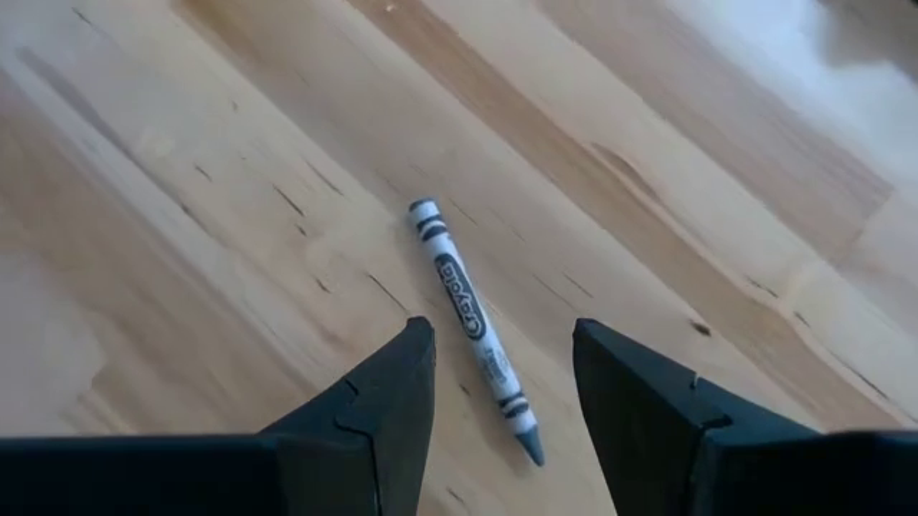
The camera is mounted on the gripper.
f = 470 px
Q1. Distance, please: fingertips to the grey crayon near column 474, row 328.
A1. 3.9 cm from the fingertips.

